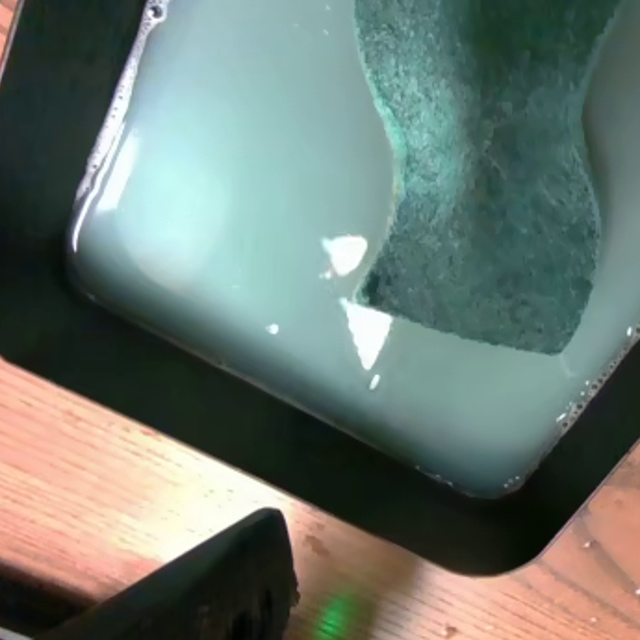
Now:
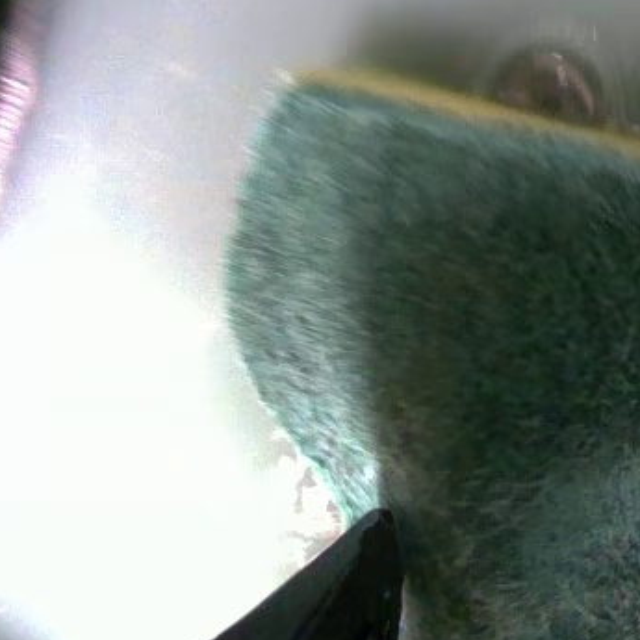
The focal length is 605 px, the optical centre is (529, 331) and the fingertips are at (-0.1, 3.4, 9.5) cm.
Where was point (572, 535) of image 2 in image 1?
[541, 143]
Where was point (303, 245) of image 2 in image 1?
out of view
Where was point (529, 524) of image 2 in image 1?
[521, 126]
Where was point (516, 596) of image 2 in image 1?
[515, 171]
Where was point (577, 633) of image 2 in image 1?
[546, 207]
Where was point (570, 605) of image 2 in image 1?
[541, 189]
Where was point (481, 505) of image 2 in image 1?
[499, 103]
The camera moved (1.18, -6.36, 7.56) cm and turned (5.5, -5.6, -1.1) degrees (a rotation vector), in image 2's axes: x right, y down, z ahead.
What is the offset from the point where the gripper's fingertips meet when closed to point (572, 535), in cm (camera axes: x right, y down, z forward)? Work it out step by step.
Match in image 1: (541, 143)
Lens distortion: small
Without the rotation = (541, 143) rotated by (-5.5, 5.6, 1.1) degrees = (602, 205)
Shift in y = 205 − 535 = -330 px
Pixels from centre = 205 − 331 = -126 px
Depth = (focal length × move down − pixels from centre × move ahead) / shift = (605 × (-6.36) − (-126) × 7.56) / (-330) = (-3847.8 − (-952.56)) / (-330) = -2895.24 / (-330) = 8.8 cm
Right of the camera = (x − centre x) × depth / focal length = (572 − 529) × 8.8 / 605 = 0.6 cm
Down from the camera = (y − centre y) × depth / focal length = (535 − 331) × 8.8 / 605 = 3.0 cm
From the fingertips = (right, down, depth) − fingertips = (0.6, 3.0, 8.8) − (-0.1, 3.4, 9.5) = (0.7, -0.4, -0.7) cm
Between the fingers? yes
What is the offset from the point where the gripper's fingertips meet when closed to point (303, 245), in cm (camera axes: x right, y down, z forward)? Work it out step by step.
Match in image 1: out of view, so can't triangulate
Estimated depth ≈ 7.8 cm
Right of the camera = (x − centre x) × depth / focal length = (303 − 529) × 7.8 / 605 = -2.9 cm
Down from the camera = (y − centre y) × depth / focal length = (245 − 331) × 7.8 / 605 = -1.1 cm
From the fingertips = (right, down, depth) − fingertips = (-2.9, -1.1, 7.8) − (-0.1, 3.4, 9.5) = (-2.8, -4.5, -1.7) cm
Between the fingers? no
